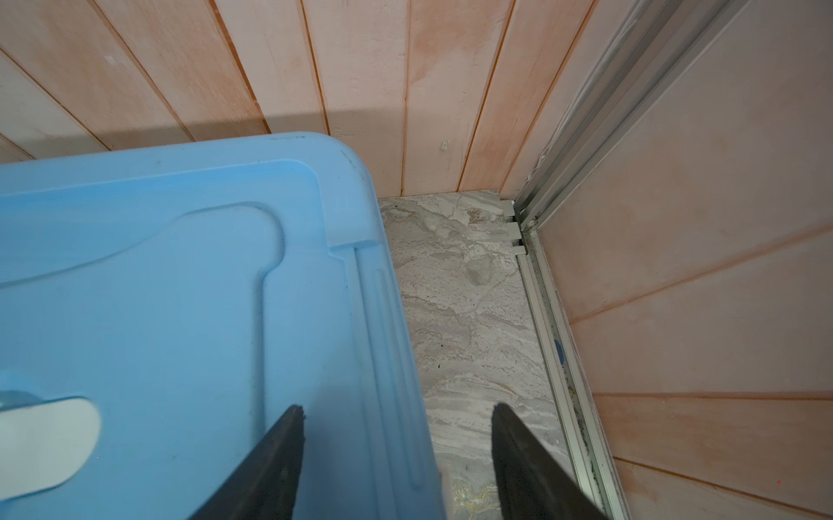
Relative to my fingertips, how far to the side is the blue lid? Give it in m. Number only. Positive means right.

-0.081

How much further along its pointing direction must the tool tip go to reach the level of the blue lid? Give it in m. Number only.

0.041

